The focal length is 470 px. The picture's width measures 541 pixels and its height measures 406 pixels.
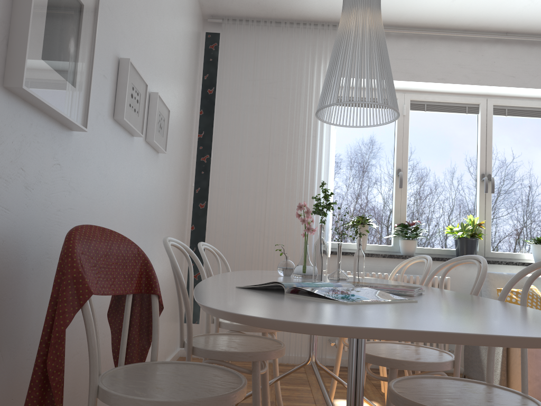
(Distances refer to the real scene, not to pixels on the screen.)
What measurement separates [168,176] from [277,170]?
44.0 inches

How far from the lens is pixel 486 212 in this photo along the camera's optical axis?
165 inches

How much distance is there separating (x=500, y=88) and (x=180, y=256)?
311 centimetres

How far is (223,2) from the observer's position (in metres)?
3.84

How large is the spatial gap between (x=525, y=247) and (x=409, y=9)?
91.2 inches

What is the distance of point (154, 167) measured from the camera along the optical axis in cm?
275

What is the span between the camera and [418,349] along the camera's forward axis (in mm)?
1963

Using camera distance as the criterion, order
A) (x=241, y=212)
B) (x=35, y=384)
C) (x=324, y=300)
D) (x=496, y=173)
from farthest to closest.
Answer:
(x=496, y=173) → (x=241, y=212) → (x=35, y=384) → (x=324, y=300)

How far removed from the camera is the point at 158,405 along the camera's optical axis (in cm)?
109

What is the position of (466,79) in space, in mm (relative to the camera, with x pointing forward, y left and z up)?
(4084, -1711, 1147)

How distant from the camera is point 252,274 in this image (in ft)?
7.24

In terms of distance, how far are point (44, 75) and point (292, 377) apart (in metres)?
2.74

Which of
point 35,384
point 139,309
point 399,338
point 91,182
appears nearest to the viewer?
point 399,338

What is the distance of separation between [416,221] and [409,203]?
0.28 m

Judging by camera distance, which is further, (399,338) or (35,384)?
(35,384)

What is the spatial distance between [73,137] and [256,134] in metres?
2.43

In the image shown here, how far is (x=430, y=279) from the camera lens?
2127 millimetres

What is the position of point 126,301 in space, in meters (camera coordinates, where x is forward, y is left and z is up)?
(1.45, 0.44, -0.28)

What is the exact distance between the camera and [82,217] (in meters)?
1.74

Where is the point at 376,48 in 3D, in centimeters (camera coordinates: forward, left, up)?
(158, -36, 55)

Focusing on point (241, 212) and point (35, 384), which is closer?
point (35, 384)

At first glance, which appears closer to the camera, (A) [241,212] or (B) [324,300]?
(B) [324,300]

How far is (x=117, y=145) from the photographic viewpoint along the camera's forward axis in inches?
81.7
